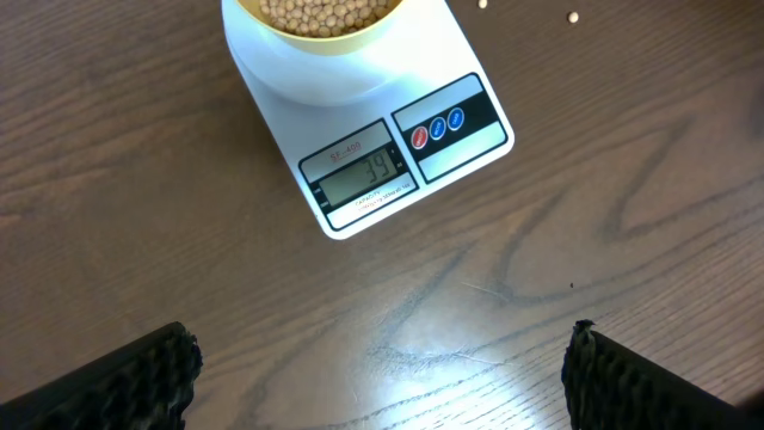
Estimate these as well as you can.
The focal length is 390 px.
Q1. Depth of the white scale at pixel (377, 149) from the viewer? Measure in m. Leave out the unit.
A1. 0.269

Q2. In which direction and by how much should the end effector translate sideways to align with the white scale? Measure in m. Leave out the unit. Positive means left.
A2. +0.005

